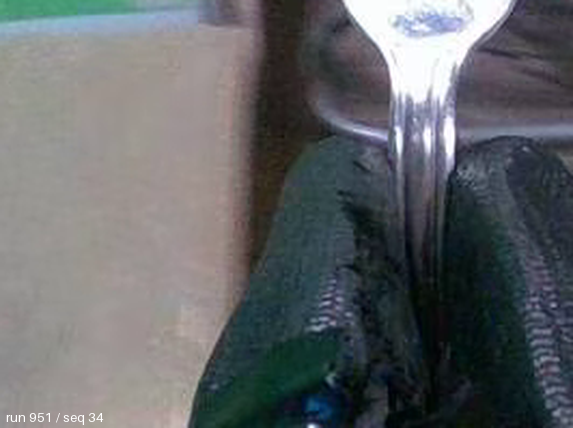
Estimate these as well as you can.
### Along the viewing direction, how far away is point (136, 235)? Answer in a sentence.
The distance between the camera and point (136, 235) comes out to 11 inches.

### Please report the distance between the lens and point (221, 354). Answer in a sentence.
The camera is separated from point (221, 354) by 3 inches.

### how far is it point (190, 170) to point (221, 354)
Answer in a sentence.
Measured in 3D, the distance from point (190, 170) to point (221, 354) is 10 inches.

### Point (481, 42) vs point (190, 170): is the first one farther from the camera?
No

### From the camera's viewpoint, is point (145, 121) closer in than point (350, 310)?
No

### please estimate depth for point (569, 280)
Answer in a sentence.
Measured from the camera, point (569, 280) is 3 inches away.

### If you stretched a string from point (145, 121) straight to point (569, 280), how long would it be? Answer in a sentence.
As the crow flies, point (145, 121) to point (569, 280) is 11 inches.

